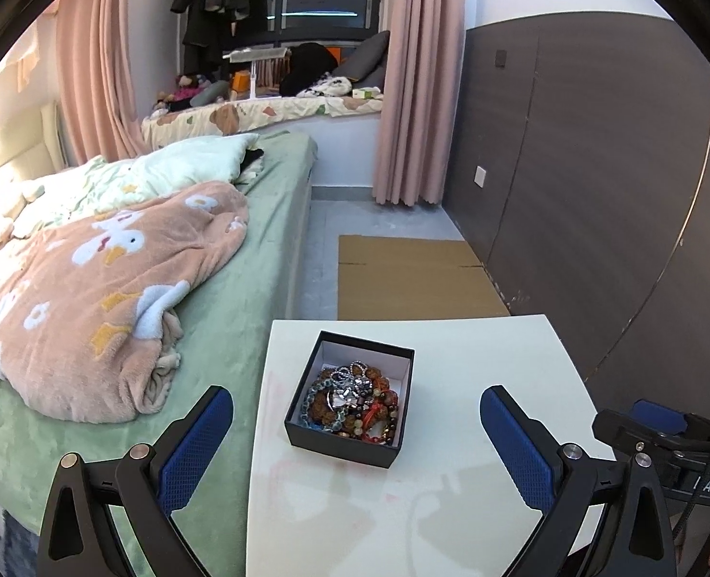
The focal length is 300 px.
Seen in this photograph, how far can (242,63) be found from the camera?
133.6cm

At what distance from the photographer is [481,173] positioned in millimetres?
1268

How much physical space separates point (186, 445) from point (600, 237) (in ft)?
2.967

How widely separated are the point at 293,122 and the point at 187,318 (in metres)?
1.441

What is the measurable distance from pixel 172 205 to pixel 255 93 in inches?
55.26

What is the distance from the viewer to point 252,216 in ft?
2.146

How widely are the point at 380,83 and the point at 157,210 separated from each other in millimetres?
1498

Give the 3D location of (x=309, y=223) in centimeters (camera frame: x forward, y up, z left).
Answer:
(154.5, 34.9, 24.0)

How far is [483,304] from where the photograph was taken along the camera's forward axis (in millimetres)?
1110

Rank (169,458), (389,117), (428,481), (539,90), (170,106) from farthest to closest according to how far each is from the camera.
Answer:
(170,106) > (389,117) > (539,90) > (428,481) > (169,458)

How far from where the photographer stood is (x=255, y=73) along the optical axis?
4.397 ft

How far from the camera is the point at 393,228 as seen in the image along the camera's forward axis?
5.046ft

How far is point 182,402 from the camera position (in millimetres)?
290

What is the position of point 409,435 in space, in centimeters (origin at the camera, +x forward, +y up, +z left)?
(28.5, -15.6, -5.8)

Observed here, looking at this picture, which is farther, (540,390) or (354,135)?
(354,135)

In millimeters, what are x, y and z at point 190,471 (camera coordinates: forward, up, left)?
(66, -54, 49)

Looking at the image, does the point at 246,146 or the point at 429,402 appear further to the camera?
the point at 246,146

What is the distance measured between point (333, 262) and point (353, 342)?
0.986 metres

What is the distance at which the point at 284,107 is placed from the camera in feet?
4.560

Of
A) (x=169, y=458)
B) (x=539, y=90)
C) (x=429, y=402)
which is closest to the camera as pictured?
(x=169, y=458)

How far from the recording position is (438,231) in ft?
5.110

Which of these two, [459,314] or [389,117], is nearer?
[459,314]
